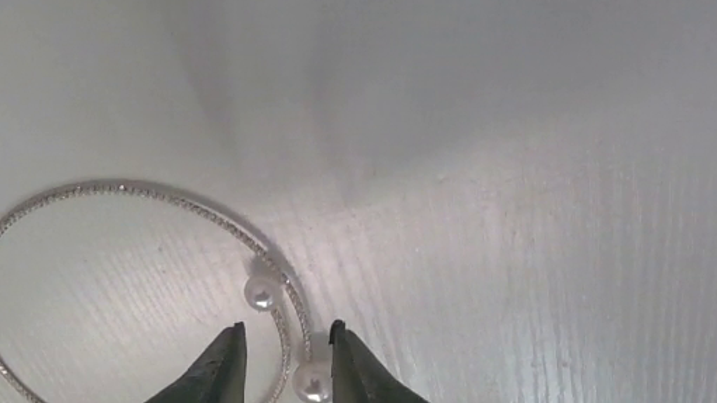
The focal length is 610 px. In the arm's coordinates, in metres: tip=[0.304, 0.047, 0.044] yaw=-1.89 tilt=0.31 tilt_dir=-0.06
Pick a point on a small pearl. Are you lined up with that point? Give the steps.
Small pearl: at (312, 377)
Spot straight below the gripper: (298, 257)
Gap right in the image ~ 0.005 m
Gap up in the image ~ -0.047 m
Image right, in the arm's axes = (cos(yaw), sin(yaw)) = (cos(-1.89), sin(-1.89)) = (-0.314, -0.949)
Image up, in the arm's axes = (-sin(yaw), cos(yaw)) = (0.949, -0.314)
Move = gap right * image right + gap up * image up = 0.005 * (-0.314, -0.949) + (-0.047) * (0.949, -0.314) = (-0.046, 0.010) m
New position = tip + move = (0.304, 0.047) + (-0.046, 0.010) = (0.258, 0.057) m
Length of the move = sqrt((-0.046)**2 + 0.010**2) = 0.047 m
Lined up (within 0.02 m)? 0.047 >= 0.02, so no
